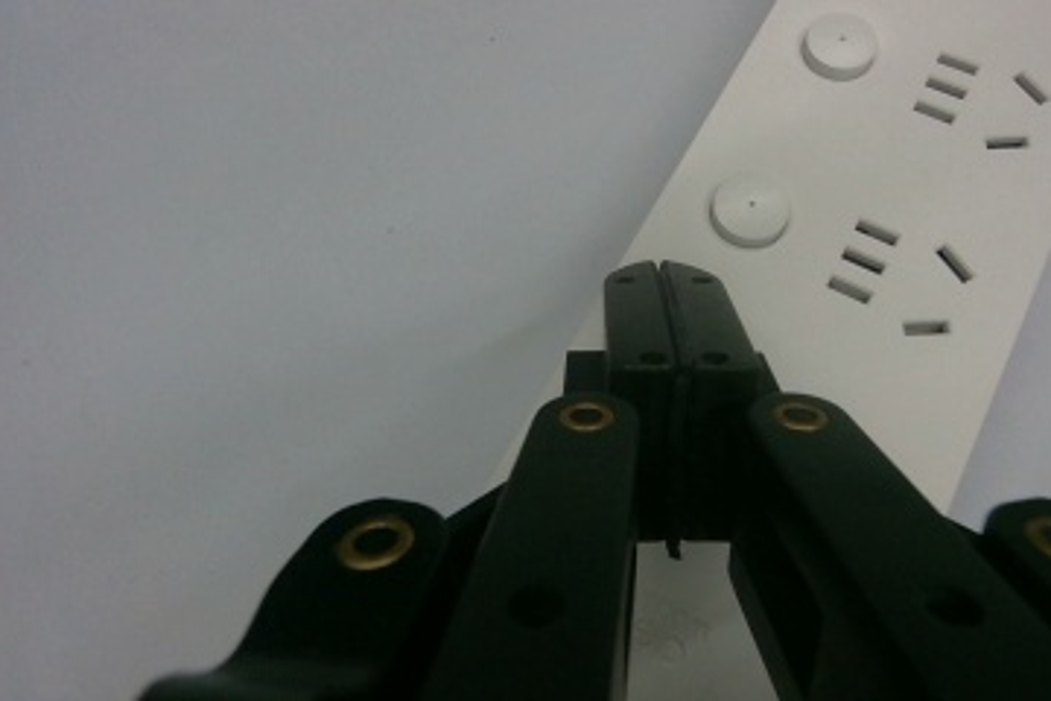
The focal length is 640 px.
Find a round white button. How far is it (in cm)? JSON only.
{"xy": [751, 214], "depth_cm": 12.0}
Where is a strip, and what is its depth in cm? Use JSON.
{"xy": [853, 220], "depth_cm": 11.9}
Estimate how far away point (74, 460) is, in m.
0.15
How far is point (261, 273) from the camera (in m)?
0.16
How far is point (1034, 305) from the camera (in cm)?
14.3
